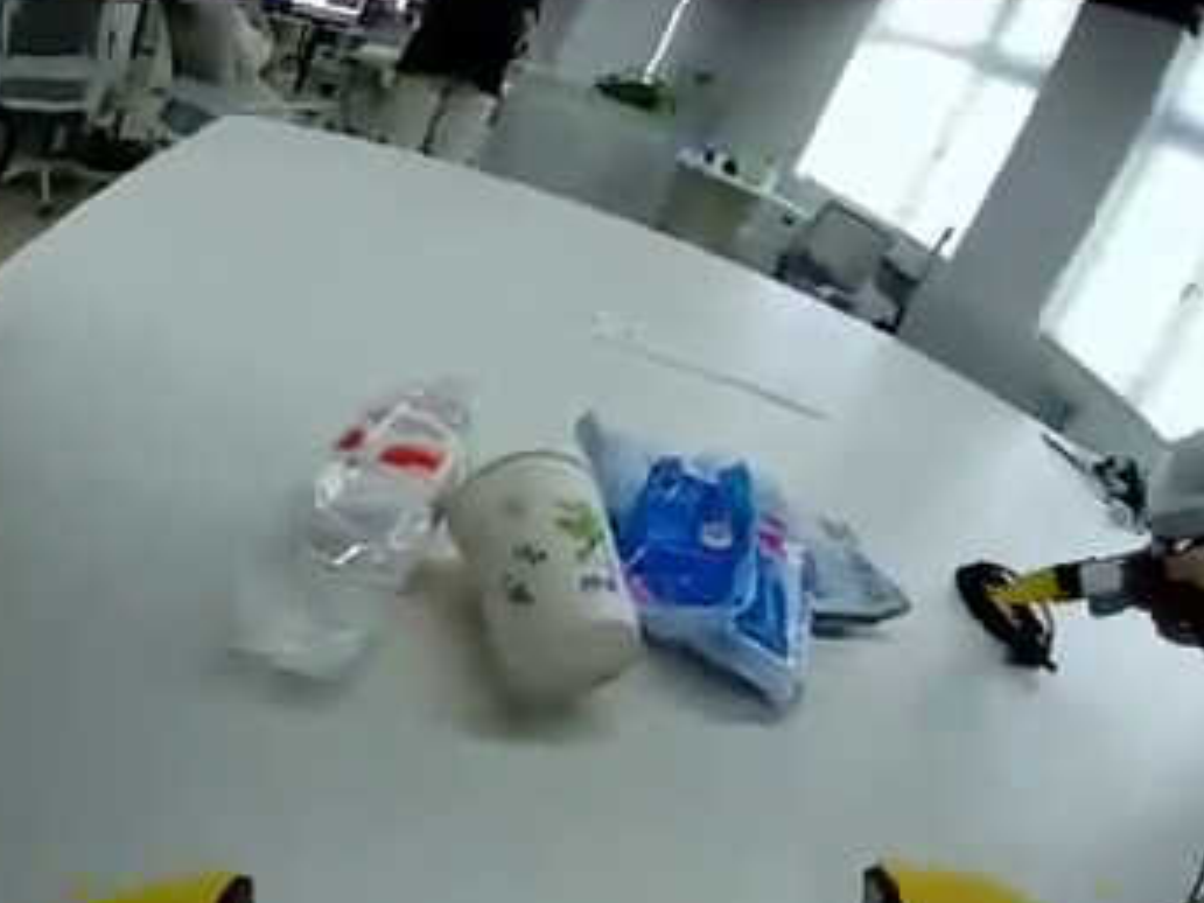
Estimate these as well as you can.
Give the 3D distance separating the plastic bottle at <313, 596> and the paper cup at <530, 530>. 0.09m
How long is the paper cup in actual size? 0.10m
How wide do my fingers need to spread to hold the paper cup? 0.05m
